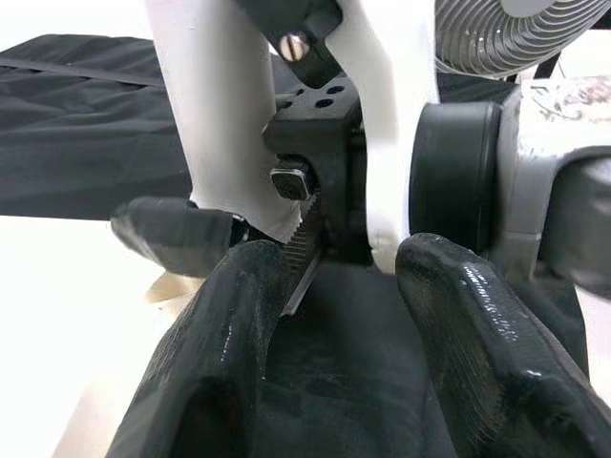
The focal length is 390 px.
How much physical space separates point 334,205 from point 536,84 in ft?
0.194

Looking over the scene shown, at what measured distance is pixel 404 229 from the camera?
10.3 cm

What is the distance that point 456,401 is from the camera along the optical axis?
0.066 meters

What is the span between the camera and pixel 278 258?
8.6 cm

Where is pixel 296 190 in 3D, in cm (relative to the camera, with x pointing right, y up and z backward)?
(-0.3, 1.2, -12.0)

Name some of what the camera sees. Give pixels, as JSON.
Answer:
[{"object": "fan", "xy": [516, 32]}]

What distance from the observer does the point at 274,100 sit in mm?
134

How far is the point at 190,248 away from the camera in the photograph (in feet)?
0.376

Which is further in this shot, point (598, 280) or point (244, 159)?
point (244, 159)

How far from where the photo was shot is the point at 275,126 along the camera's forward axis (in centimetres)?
11.7

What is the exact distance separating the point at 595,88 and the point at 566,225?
32mm

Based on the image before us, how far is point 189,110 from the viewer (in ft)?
0.419

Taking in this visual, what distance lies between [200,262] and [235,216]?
0.057 ft

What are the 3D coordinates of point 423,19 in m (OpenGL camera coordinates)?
(0.029, 0.052, -0.095)

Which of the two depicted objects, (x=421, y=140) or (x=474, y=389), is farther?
(x=421, y=140)

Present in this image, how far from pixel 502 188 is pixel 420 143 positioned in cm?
2.3

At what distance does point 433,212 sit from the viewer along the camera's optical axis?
0.100 metres

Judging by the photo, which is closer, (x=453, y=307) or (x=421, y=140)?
(x=453, y=307)
